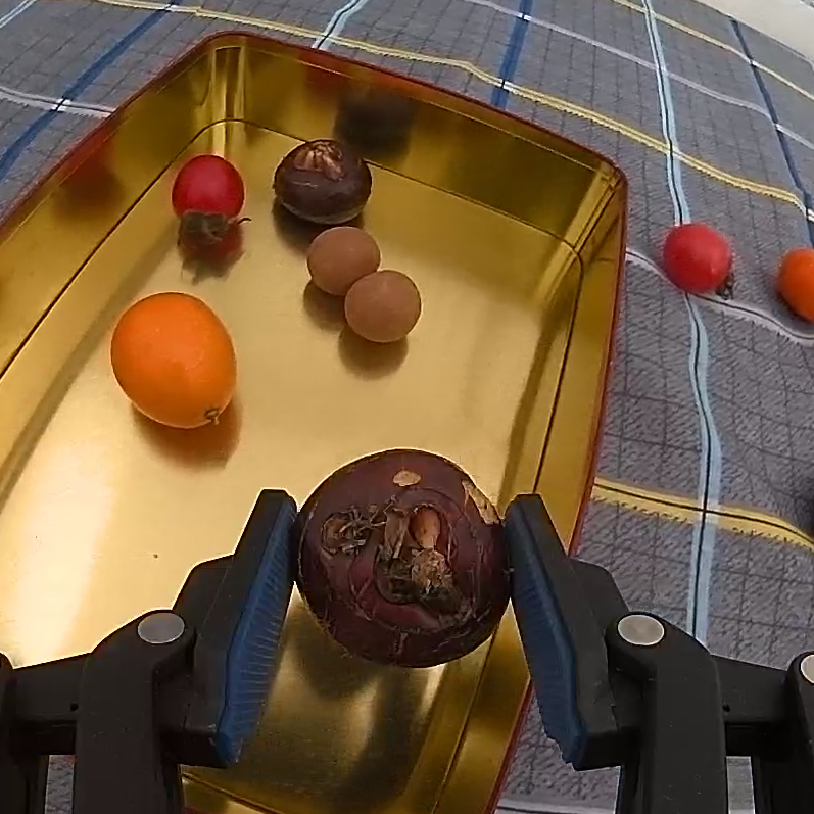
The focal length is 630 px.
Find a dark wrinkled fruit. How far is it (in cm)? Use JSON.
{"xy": [397, 540], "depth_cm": 10.0}
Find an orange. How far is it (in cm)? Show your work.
Position in the image: (171, 342)
Endpoints: (153, 294), (194, 427)
Apparent size = sqrt((194 - 153)**2 + (427 - 294)**2) = 139 px
Real size ~ 3.9 cm
Depth = focal length * real size / apparent size = 630 * 3.9 / 139 = 17.7 cm
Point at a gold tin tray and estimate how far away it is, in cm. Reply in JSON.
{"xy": [0, 499], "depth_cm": 16.1}
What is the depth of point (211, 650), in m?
0.070
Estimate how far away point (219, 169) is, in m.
0.214
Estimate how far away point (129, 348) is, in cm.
16.3
